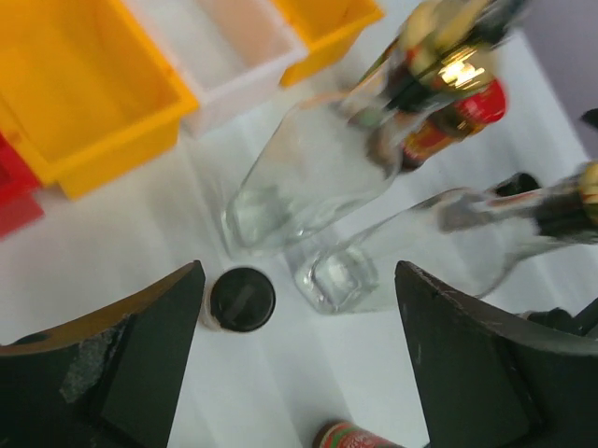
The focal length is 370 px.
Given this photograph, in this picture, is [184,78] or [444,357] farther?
[184,78]

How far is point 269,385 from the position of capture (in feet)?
1.050

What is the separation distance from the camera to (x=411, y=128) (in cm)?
15.4

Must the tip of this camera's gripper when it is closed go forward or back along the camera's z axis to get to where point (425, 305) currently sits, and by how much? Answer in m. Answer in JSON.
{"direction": "back", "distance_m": 0.036}

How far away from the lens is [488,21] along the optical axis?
0.095m

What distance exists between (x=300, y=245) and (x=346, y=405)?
158 mm

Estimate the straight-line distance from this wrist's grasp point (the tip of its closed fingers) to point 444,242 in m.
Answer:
0.091

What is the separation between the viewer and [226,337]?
12.49 inches

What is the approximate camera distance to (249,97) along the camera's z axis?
362 millimetres

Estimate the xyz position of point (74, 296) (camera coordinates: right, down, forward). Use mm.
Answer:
(-177, 54, 281)

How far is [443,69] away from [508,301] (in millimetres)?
431

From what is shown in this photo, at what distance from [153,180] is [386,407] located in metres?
0.310

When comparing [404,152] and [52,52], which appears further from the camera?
[404,152]

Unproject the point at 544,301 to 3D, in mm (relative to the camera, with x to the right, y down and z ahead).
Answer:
(323, 100, 482)

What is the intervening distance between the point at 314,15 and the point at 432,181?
9.80 inches

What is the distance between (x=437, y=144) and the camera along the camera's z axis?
0.376m

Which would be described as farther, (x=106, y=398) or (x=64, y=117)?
(x=64, y=117)

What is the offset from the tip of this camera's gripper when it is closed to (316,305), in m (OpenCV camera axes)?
(0.015, 0.059, 0.204)

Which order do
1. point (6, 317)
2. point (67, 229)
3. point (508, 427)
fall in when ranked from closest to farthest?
point (508, 427)
point (6, 317)
point (67, 229)

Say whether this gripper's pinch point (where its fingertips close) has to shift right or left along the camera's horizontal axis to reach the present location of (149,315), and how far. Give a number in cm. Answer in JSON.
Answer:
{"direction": "left", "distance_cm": 4.0}

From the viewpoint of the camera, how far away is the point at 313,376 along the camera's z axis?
33.7 cm

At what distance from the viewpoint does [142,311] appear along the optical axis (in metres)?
0.096

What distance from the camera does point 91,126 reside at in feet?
1.043

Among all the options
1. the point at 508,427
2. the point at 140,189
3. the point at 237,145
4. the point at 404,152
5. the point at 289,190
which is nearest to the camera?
the point at 508,427

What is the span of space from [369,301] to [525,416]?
229 mm

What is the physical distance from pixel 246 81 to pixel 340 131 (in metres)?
0.167

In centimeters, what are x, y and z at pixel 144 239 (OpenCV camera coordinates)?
(-13.5, 1.1, 31.2)
